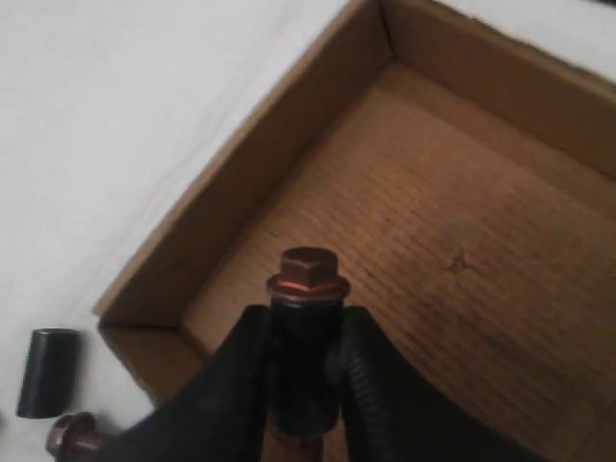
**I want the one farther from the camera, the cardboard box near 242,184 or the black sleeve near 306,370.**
The cardboard box.

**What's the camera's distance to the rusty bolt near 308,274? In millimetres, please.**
Approximately 101mm.

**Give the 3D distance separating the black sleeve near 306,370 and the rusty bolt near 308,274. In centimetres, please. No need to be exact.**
Approximately 2cm.

